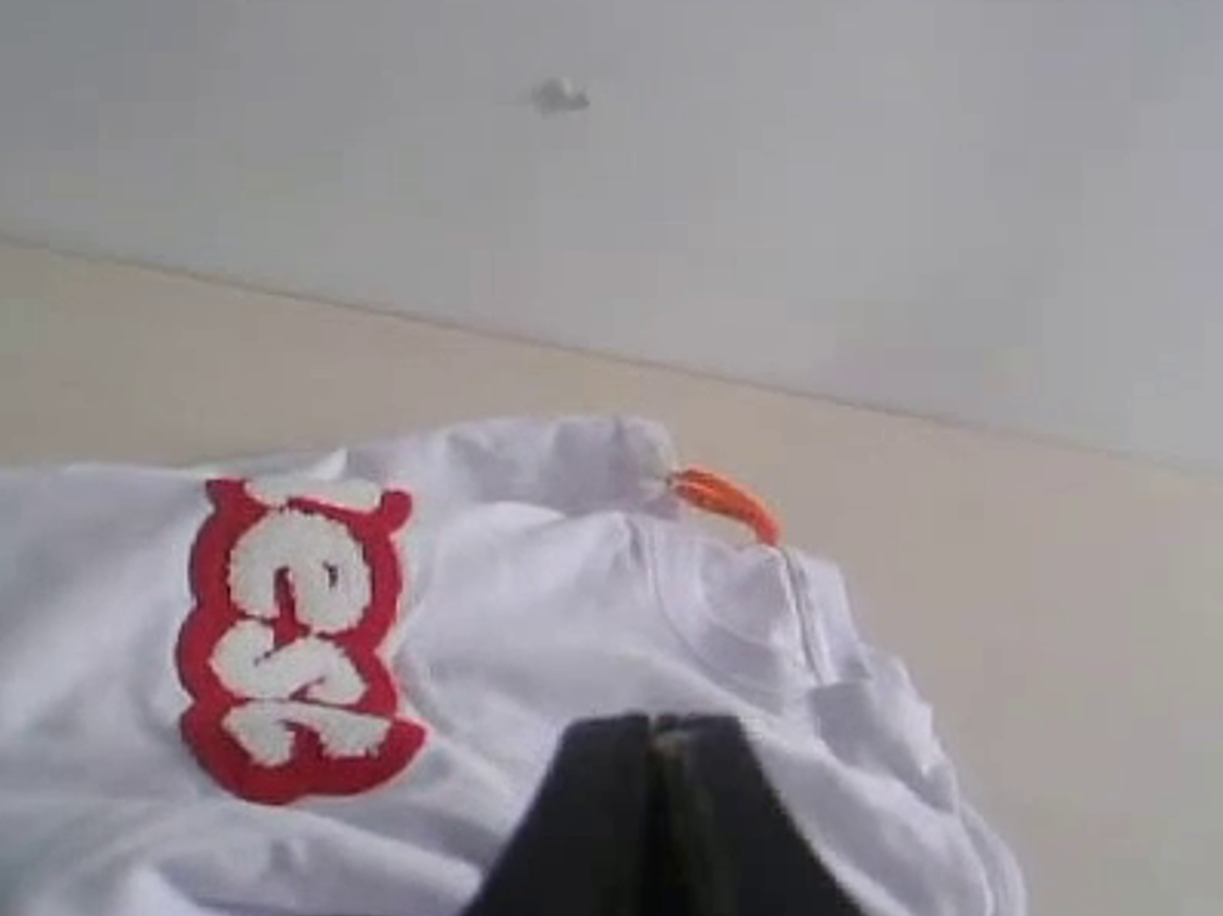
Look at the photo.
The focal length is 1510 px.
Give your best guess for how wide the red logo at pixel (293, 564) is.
0.067 meters

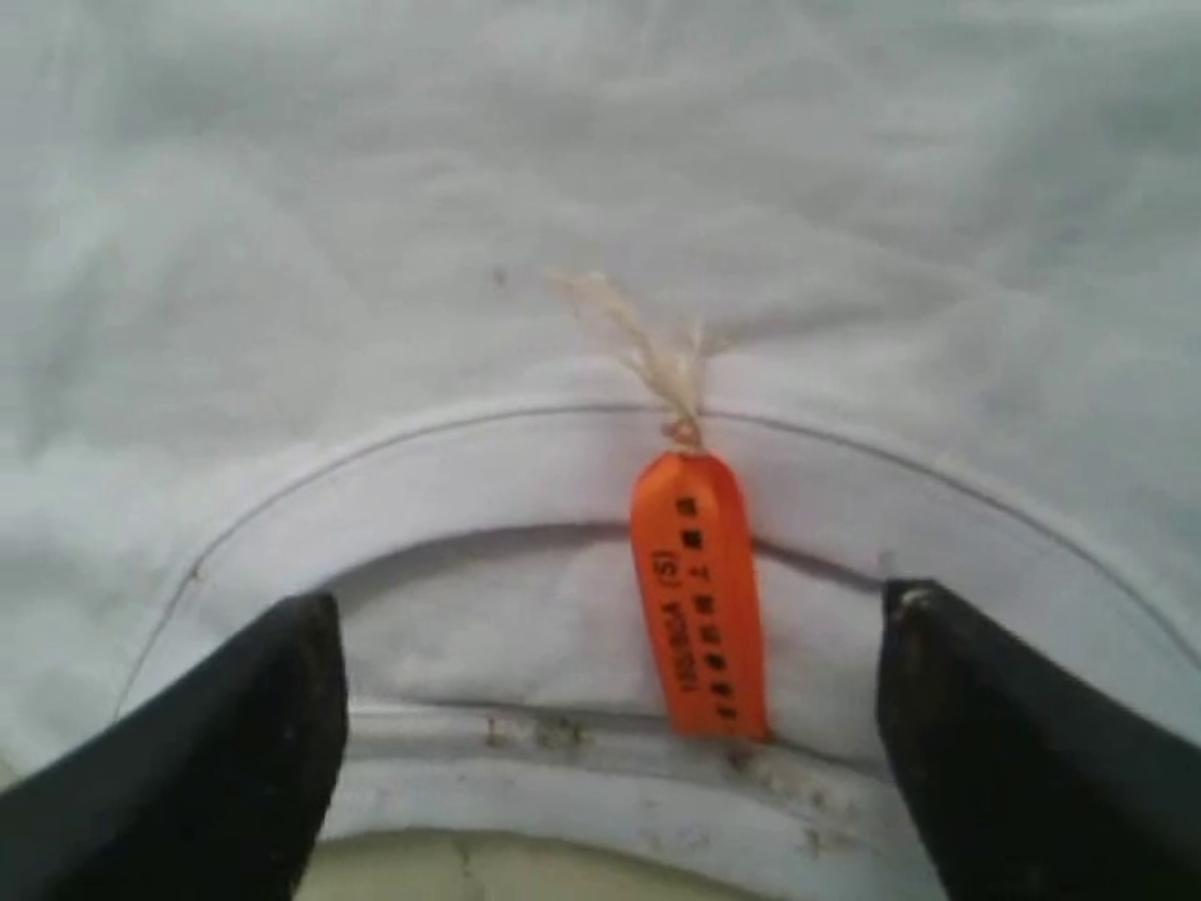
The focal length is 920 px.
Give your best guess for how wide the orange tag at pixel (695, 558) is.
0.017 meters

